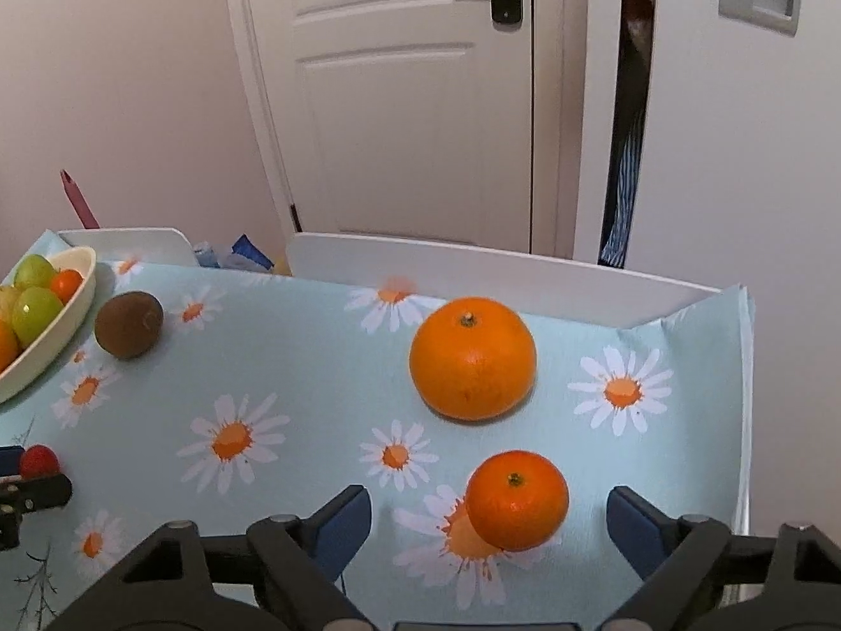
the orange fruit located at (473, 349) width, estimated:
57 mm
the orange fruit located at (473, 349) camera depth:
200 mm
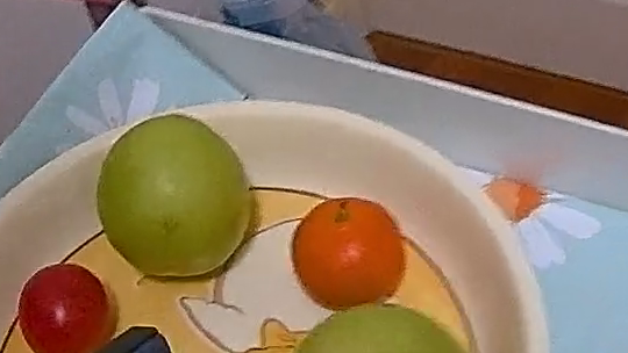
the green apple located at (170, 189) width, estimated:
54 mm
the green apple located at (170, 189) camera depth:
263 mm
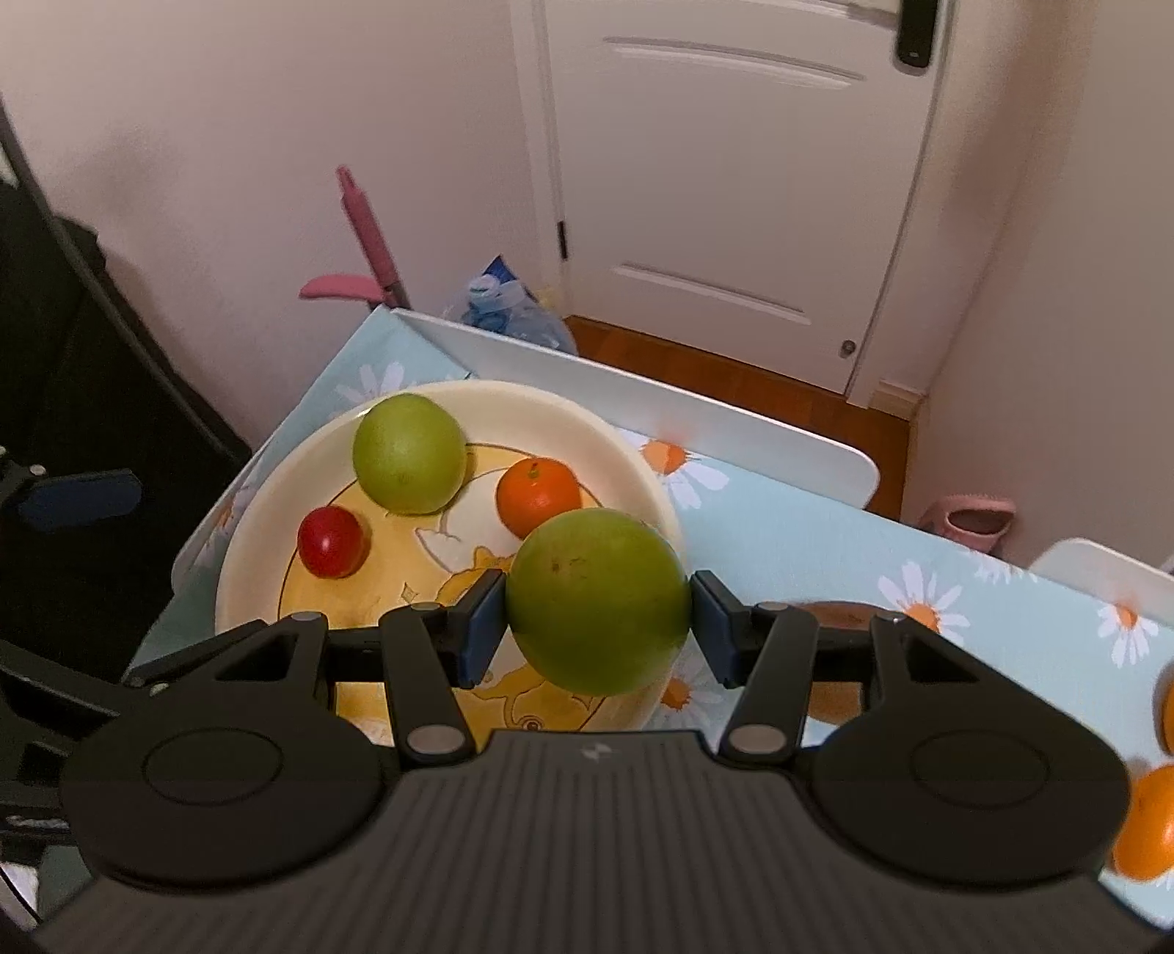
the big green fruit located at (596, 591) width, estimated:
43 mm
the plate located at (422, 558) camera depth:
237 mm
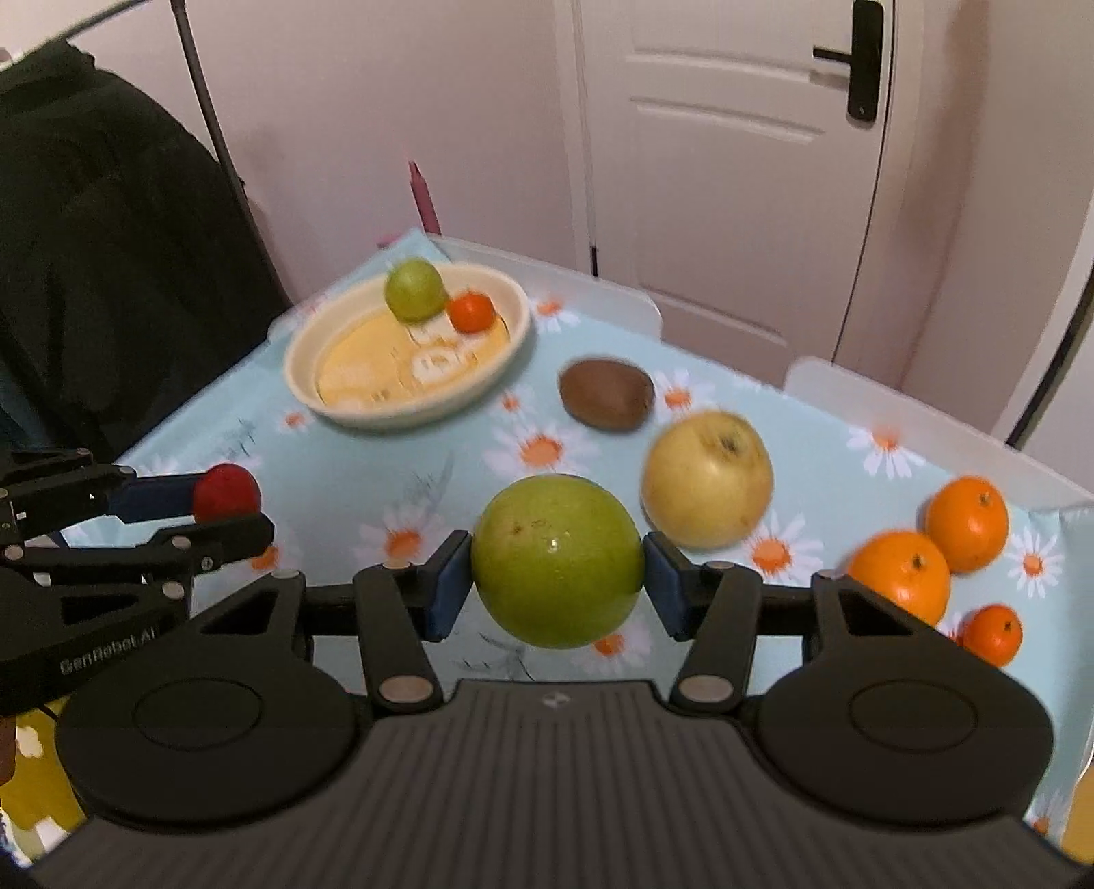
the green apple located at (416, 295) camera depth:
409 mm
